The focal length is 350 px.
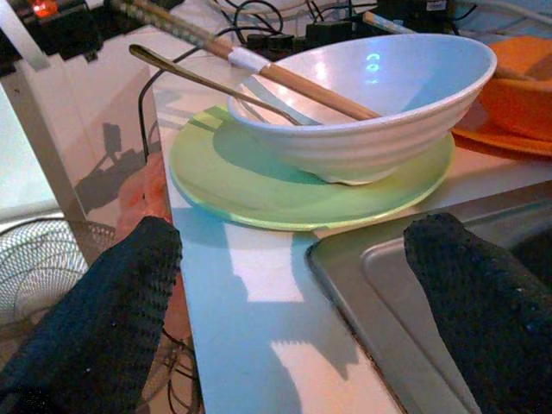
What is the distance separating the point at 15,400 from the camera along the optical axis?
0.052m

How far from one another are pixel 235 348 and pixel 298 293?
0.039 meters

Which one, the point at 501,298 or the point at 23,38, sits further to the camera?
the point at 23,38

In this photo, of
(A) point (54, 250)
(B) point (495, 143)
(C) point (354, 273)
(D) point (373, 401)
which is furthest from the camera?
(A) point (54, 250)

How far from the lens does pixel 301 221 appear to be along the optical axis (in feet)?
0.627

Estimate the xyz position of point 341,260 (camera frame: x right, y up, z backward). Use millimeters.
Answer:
(35, -30, -180)

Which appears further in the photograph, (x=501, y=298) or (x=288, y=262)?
(x=288, y=262)

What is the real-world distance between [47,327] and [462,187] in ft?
0.792

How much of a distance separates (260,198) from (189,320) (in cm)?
9.0

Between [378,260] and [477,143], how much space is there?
0.541 ft

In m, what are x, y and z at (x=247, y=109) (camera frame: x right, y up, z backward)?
(-0.018, 0.062, -0.231)

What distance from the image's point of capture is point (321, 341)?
144 mm

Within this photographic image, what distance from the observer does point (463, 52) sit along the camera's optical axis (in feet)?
0.676

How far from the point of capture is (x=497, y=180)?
239mm

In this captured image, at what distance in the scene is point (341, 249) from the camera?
185mm

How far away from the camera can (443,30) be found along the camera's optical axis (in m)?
0.579

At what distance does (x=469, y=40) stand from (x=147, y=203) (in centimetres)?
38.5

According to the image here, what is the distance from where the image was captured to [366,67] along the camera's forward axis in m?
0.265

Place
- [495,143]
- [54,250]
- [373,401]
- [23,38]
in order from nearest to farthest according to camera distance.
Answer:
[373,401], [23,38], [495,143], [54,250]

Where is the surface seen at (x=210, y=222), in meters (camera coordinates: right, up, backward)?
(-0.041, -0.013, -0.220)

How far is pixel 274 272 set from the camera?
17.9 centimetres

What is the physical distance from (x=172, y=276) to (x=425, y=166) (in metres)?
0.193

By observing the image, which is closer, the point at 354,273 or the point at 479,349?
the point at 479,349
